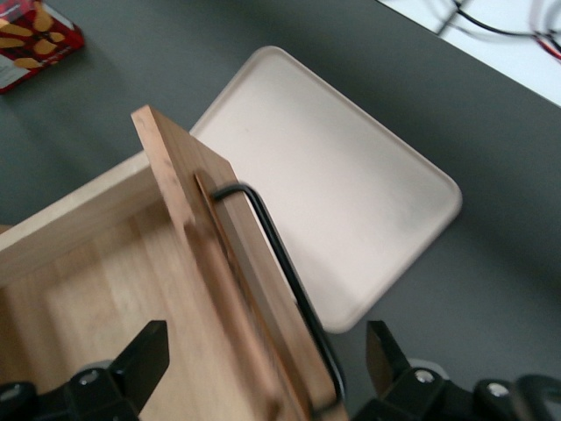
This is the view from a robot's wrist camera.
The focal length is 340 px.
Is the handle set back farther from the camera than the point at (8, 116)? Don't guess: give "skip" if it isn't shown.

Nope.

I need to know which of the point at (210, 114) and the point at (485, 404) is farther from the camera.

The point at (210, 114).

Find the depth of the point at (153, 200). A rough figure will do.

28 centimetres.

